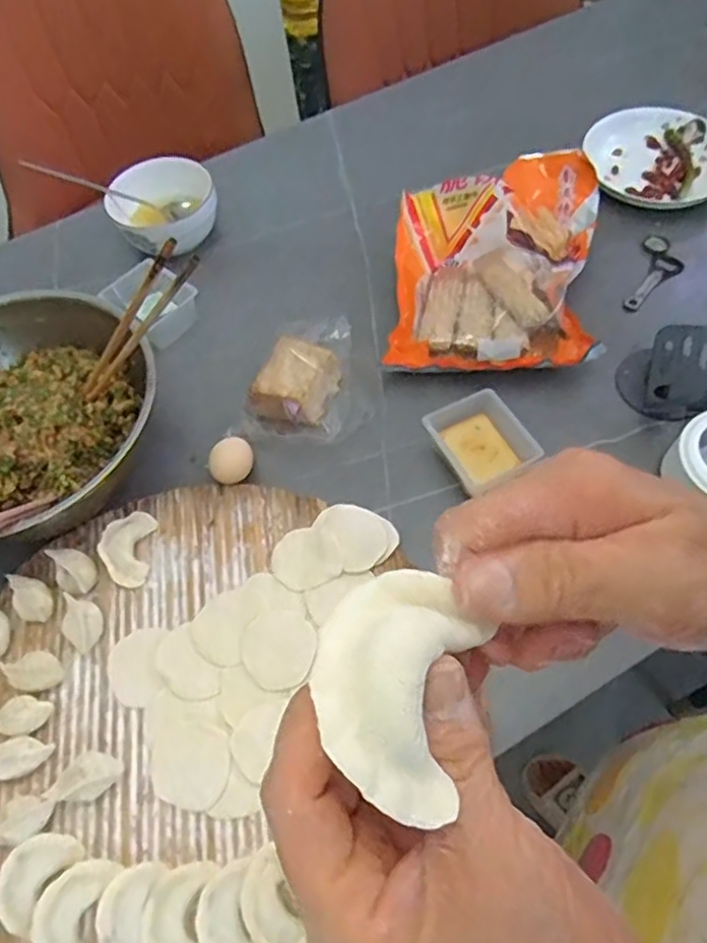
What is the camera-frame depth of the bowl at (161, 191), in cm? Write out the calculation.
Edge pixels: (103, 205), (217, 205)
True size across the view ≈ 13.8 cm
Apparent size = 217 - 103 = 114 px
Focal length ≈ 650 px
Depth = focal length * true size / apparent size = 650 * 13.8 / 114 = 78.7 cm
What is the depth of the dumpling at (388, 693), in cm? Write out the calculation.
Edge pixels: (406, 570), (406, 827)
True size across the view ≈ 6.7 cm
Apparent size = 827 - 570 = 257 px
Depth = focal length * true size / apparent size = 650 * 6.7 / 257 = 16.9 cm
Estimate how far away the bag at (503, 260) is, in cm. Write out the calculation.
Edge pixels: (523, 156), (523, 368)
True size across the view ≈ 22.4 cm
Apparent size = 368 - 156 = 212 px
Depth = focal length * true size / apparent size = 650 * 22.4 / 212 = 68.7 cm
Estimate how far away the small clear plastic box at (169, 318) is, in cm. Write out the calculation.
Edge pixels: (125, 273), (184, 334)
True size across the view ≈ 9.5 cm
Apparent size = sqrt((184 - 125)^2 + (334 - 273)^2) = 85 px
Depth = focal length * true size / apparent size = 650 * 9.5 / 85 = 72.6 cm
